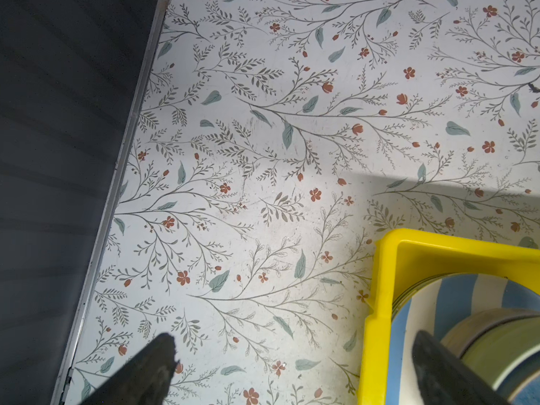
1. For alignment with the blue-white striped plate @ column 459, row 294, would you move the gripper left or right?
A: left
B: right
B
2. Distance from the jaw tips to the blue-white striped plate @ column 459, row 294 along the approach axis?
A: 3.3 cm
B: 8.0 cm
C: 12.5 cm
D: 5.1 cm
C
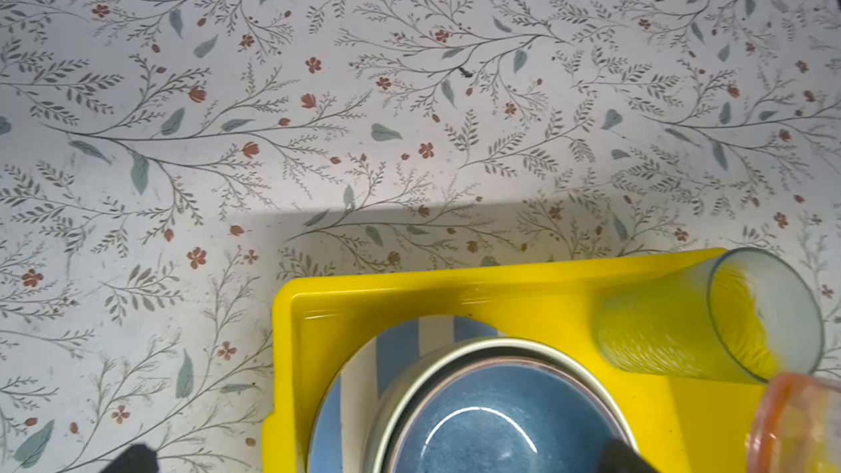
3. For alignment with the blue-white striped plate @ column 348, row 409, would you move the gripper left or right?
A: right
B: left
B
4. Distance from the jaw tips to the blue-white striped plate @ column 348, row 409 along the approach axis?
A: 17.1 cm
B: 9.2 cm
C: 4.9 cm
A
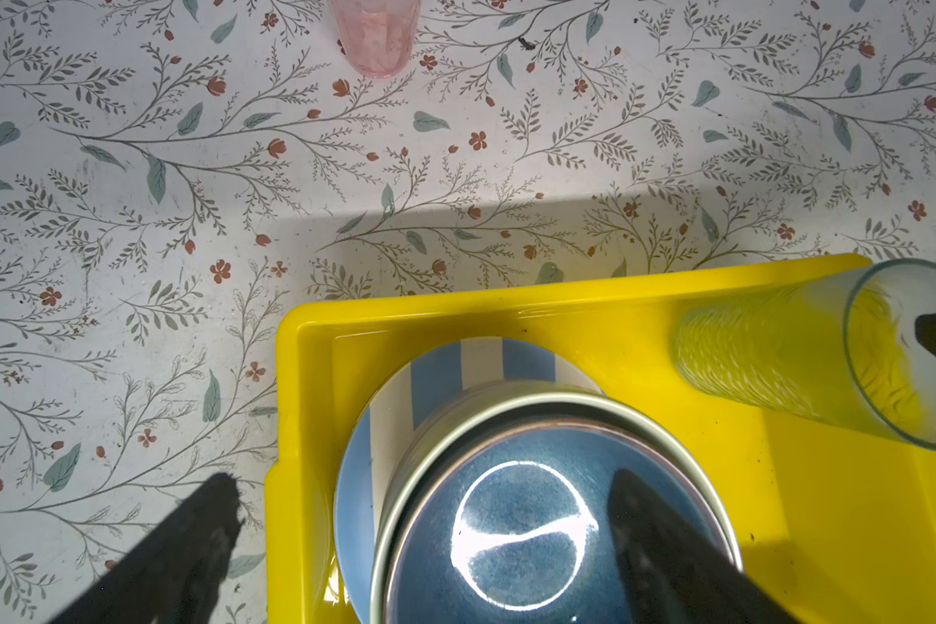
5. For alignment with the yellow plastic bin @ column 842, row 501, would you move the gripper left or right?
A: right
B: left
A
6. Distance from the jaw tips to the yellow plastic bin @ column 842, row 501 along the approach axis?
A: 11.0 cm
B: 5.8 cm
A
